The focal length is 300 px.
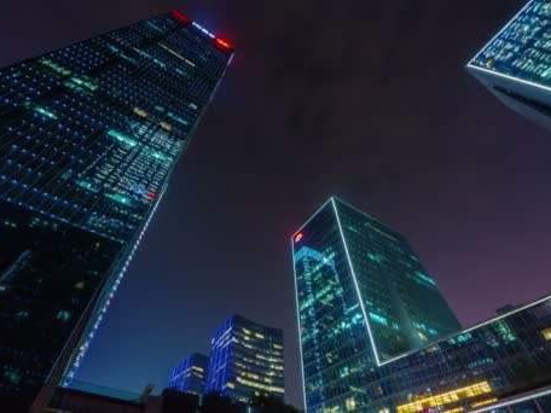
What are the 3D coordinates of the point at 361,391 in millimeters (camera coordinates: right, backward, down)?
(17769, -63645, 38406)

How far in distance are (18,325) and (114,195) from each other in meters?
27.1

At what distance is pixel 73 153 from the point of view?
55128mm

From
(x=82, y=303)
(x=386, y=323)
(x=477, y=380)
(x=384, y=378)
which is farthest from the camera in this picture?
(x=386, y=323)

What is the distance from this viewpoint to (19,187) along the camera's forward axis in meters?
44.5

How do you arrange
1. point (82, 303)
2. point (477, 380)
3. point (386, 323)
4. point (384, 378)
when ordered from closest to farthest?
point (82, 303) → point (477, 380) → point (384, 378) → point (386, 323)

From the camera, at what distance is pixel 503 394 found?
43332 millimetres

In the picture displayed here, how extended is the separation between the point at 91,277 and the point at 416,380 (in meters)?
57.3

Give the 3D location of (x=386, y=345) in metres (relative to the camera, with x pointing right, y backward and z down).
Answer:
(24.10, -67.57, 30.59)

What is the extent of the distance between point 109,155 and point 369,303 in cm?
6826

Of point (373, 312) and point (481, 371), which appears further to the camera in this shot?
point (373, 312)

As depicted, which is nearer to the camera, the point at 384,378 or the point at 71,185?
the point at 71,185

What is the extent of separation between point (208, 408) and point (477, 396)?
4335cm

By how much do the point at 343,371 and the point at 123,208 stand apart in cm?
5960

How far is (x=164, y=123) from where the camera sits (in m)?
77.1

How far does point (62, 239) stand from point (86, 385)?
26362mm

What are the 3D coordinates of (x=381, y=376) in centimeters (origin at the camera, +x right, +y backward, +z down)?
(2112, -6189, 3411)

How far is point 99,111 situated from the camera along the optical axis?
6578 centimetres

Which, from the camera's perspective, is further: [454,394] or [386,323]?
[386,323]

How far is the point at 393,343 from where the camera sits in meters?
69.3

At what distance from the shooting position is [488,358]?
48.3m

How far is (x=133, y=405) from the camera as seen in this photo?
23948 mm

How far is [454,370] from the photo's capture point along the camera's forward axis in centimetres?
5142
